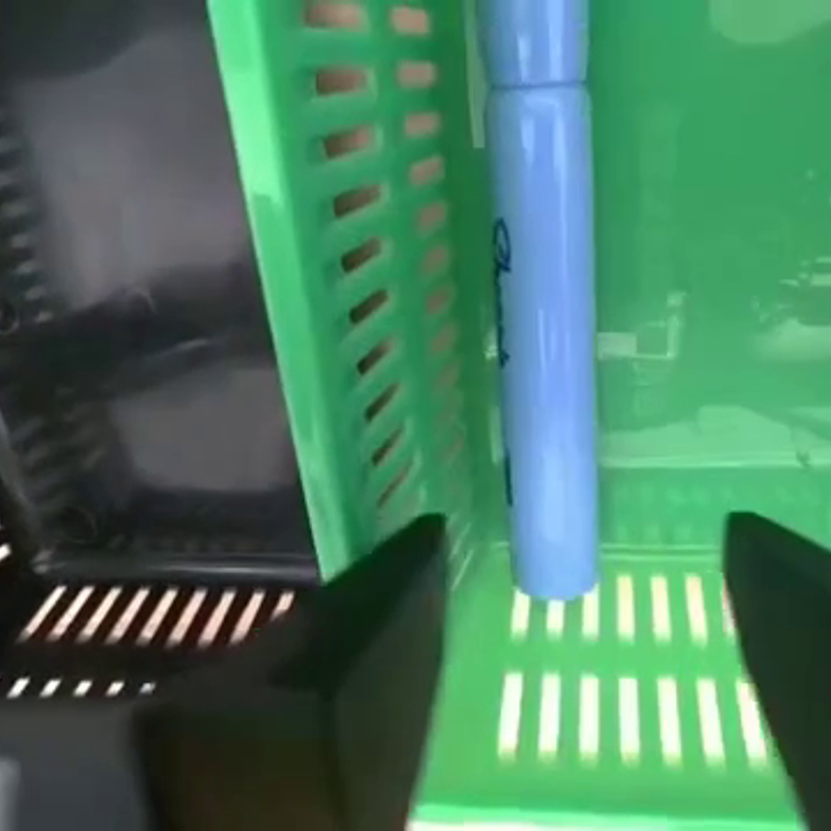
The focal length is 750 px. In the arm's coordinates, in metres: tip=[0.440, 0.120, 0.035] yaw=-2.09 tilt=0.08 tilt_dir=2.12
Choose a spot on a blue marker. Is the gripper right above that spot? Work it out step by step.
Blue marker: pixel (552, 93)
Going straight down, the gripper lands at: (588, 467)
Offset right in the image ≈ -0.007 m
Offset up in the image ≈ 0.061 m
Image right, in the arm's axes = (cos(yaw), sin(yaw)) = (cos(-2.09), sin(-2.09)) = (-0.496, -0.868)
Image up, in the arm's axes = (-sin(yaw), cos(yaw)) = (0.868, -0.496)
Move = offset right × image right + offset up × image up = -0.007 × (-0.496, -0.868) + 0.061 × (0.868, -0.496) = (0.056, -0.024) m
Goal = tip + move = (0.440, 0.120) + (0.056, -0.024) = (0.496, 0.096) m
Length of the move = √(0.056² + (-0.024)²) = 0.061 m
Lined up (within 0.02 m)? 0.061 ≥ 0.02, so no
